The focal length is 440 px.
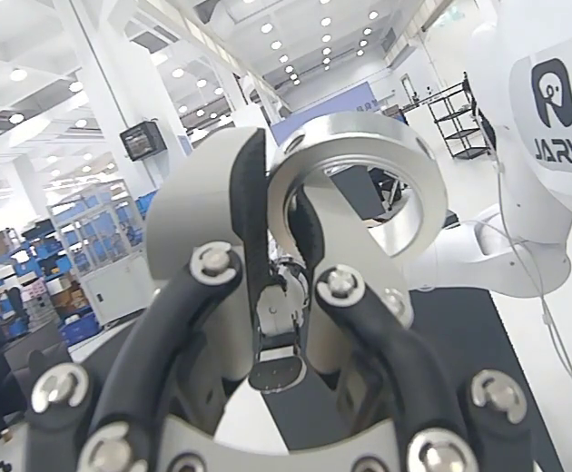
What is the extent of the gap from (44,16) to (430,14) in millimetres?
5483

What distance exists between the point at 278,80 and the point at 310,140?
23.158 feet

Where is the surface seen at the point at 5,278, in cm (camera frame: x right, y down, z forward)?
(-307.4, 47.3, 474.1)

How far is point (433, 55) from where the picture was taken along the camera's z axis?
6427mm

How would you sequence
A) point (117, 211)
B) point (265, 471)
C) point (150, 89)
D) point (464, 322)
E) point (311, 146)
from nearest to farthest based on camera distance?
point (265, 471) < point (311, 146) < point (464, 322) < point (150, 89) < point (117, 211)

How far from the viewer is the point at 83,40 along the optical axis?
3.932 m

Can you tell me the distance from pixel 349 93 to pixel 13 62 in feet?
14.784

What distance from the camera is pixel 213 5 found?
239.07 inches

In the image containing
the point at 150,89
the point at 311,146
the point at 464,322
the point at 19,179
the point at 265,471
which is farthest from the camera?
the point at 19,179

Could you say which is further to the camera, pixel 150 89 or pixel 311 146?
pixel 150 89

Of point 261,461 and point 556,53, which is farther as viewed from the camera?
point 556,53

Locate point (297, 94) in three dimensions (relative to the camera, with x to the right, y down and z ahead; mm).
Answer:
(187, -2251, 6755)

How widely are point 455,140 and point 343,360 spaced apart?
6571mm

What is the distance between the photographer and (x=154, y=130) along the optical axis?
4245 mm

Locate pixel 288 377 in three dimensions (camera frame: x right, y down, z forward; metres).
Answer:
(0.002, 0.140, 0.457)

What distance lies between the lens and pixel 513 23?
219 millimetres

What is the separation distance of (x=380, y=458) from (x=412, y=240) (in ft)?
0.244

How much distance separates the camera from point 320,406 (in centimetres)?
137.4

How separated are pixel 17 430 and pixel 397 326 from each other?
489.8 centimetres

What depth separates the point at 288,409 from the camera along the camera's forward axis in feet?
4.571

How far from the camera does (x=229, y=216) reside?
100 millimetres

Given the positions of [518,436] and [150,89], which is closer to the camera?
[518,436]

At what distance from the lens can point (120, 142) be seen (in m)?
4.215
